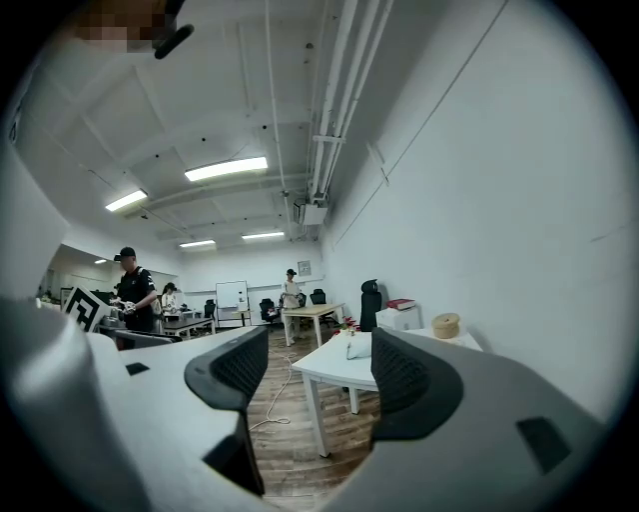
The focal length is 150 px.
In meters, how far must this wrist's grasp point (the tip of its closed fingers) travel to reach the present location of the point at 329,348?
0.990

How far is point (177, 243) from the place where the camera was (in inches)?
178.96

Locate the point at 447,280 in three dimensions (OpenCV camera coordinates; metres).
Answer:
(0.932, 0.185, 0.877)

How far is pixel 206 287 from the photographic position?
5006 millimetres

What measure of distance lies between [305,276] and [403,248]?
467.8 centimetres

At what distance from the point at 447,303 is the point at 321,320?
4.215 meters

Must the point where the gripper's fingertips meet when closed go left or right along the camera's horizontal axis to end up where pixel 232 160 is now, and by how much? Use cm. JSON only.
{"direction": "left", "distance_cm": 114.1}

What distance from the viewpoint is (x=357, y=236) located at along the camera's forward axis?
242.5 centimetres

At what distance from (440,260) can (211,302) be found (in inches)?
253.61

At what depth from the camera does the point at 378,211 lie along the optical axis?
1.720 metres

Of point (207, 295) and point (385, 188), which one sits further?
point (207, 295)

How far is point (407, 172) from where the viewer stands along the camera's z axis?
1128mm

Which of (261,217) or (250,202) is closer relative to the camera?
(250,202)

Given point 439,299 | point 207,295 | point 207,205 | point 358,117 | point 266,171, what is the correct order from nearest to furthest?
point 439,299, point 358,117, point 266,171, point 207,205, point 207,295

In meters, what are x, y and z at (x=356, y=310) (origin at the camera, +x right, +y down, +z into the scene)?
(0.756, 1.065, 2.733)

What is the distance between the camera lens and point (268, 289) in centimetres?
541.7

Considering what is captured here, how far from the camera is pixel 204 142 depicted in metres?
1.947

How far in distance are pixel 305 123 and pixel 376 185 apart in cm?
170.1

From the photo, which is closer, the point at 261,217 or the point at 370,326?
the point at 370,326

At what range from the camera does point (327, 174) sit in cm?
220.5

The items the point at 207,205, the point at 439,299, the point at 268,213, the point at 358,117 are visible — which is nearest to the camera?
the point at 439,299

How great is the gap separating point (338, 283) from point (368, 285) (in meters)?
2.042

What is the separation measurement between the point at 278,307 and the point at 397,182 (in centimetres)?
506.5

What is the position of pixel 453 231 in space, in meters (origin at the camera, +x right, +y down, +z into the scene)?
(0.907, -0.153, 0.800)

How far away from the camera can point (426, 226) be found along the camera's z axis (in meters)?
1.037

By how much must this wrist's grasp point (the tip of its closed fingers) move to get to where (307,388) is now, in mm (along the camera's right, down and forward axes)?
(-49, 689, 571)

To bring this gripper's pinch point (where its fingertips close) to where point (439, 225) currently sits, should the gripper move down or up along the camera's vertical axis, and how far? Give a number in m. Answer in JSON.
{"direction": "up", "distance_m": 0.263}
